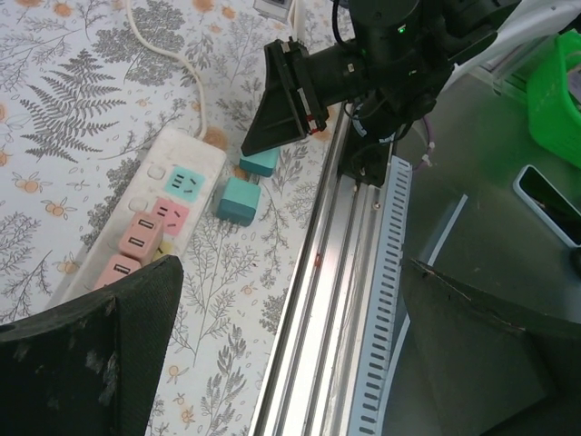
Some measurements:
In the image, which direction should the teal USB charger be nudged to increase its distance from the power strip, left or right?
Right

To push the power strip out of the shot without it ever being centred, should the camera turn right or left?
Right

